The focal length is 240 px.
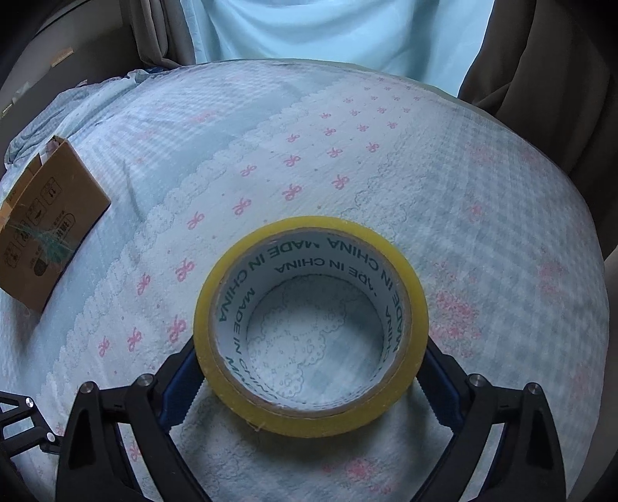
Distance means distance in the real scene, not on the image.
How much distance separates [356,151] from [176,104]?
0.35 meters

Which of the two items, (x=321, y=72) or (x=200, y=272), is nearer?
(x=200, y=272)

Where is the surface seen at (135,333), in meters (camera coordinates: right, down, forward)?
(-0.111, 0.045, 0.117)

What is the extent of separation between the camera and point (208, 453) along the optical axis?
0.271 feet

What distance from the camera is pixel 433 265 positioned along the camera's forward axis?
0.13 m

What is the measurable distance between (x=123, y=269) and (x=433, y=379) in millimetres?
206

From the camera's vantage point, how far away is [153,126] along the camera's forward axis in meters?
0.27

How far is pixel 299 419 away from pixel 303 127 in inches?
9.37

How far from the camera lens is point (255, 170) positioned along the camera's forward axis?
178mm

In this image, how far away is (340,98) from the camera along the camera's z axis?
247 mm

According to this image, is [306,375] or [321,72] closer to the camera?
[306,375]

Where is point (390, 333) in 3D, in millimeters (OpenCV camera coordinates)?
(36, 32, 99)

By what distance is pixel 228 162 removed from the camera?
0.613 feet

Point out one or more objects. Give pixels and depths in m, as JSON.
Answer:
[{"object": "tape", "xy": [311, 324], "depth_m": 0.118}]

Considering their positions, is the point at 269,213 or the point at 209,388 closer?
the point at 209,388

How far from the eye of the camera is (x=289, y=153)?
18.7 centimetres

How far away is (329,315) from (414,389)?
0.06 meters

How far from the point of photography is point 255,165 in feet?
0.60
